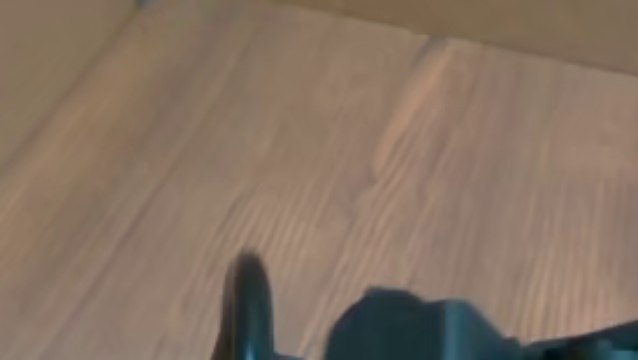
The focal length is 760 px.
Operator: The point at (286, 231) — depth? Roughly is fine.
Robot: It's roughly 76 cm from the lens.
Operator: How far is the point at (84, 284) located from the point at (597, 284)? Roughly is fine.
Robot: Just about 48 cm.
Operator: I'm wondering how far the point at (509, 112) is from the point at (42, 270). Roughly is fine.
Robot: 53 cm
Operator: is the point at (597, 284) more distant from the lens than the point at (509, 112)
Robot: no
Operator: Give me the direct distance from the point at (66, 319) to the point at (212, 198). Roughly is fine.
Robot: Looks like 19 cm.
